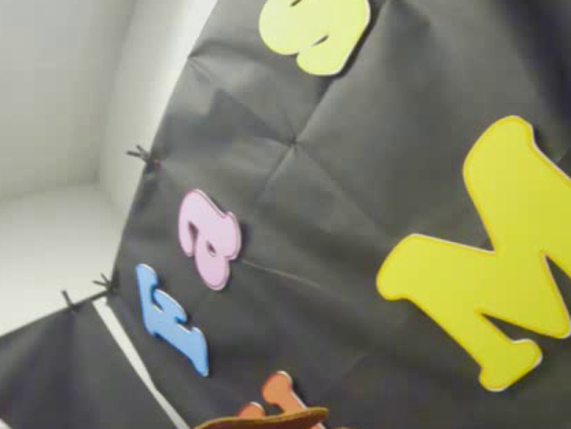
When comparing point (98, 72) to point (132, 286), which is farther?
point (98, 72)

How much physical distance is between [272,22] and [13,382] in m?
1.318

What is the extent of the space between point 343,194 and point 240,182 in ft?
0.861

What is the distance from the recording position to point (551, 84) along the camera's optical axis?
0.455 meters

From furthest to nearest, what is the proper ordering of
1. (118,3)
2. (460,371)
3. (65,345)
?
(118,3)
(65,345)
(460,371)

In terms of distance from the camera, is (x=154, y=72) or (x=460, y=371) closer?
(x=460, y=371)

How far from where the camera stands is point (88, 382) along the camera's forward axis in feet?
3.508

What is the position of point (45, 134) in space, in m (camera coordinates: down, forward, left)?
(-0.502, 2.002, 1.234)

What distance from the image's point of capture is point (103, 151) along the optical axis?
2.238 metres

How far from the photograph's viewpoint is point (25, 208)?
214.6cm

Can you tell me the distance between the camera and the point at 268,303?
0.850 meters

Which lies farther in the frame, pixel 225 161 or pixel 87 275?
pixel 87 275

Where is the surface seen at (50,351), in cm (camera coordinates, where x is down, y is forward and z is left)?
(43.4, 112.2, 71.6)

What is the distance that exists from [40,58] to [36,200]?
0.927 meters

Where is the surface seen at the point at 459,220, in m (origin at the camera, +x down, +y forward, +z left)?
(0.006, 0.563, -0.234)

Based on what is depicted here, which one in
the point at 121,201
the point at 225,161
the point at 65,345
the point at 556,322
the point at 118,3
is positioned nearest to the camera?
the point at 556,322

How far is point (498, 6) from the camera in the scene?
0.495 metres

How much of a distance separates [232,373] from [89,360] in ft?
1.588

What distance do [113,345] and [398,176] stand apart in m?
1.027

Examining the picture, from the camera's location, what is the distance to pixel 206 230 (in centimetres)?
98.1

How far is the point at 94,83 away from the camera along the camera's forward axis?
1.974 metres

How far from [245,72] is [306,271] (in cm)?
47.3

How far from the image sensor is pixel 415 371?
2.021ft
